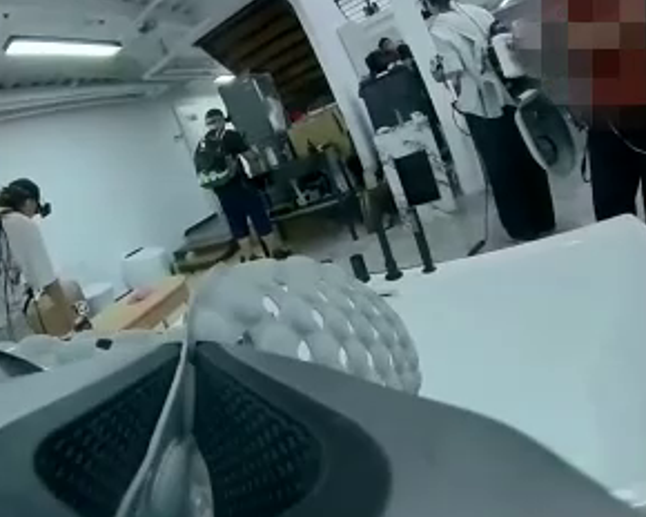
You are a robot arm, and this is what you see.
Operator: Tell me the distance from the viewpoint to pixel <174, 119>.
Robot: 5.01 metres
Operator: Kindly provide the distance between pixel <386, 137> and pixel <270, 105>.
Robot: 1.71 metres
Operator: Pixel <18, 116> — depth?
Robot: 2.51 metres
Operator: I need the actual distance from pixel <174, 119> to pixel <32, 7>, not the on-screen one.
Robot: 3.74 metres
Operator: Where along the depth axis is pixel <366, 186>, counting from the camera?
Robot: 3.64 metres
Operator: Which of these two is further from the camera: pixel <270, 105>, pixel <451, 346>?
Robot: pixel <270, 105>
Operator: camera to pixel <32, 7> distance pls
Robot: 1.34 metres
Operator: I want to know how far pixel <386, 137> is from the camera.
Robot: 2.84 metres
